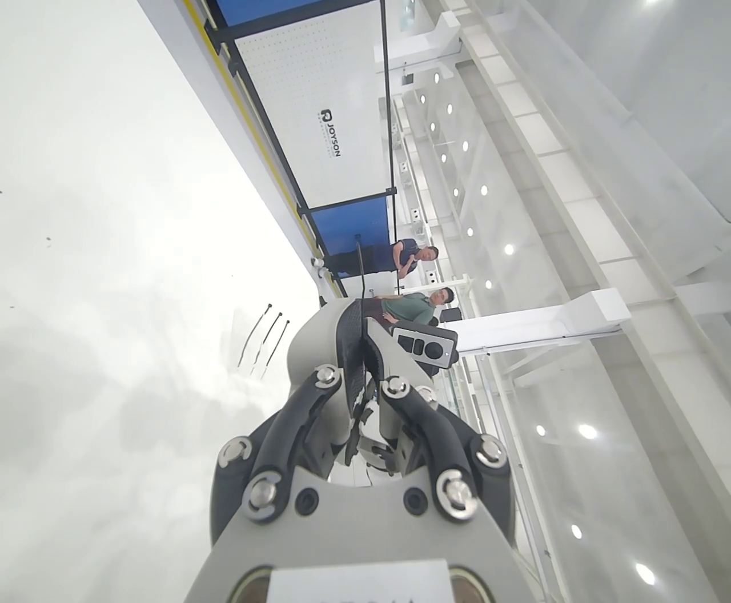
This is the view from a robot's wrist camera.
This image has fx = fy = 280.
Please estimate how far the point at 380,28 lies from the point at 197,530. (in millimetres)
2327 millimetres
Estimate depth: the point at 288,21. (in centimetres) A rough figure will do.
150 centimetres
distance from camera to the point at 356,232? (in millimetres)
2763 millimetres
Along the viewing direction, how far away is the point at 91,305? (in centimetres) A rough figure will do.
19 centimetres
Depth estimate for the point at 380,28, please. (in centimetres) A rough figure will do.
153 centimetres
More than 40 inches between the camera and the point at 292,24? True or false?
true
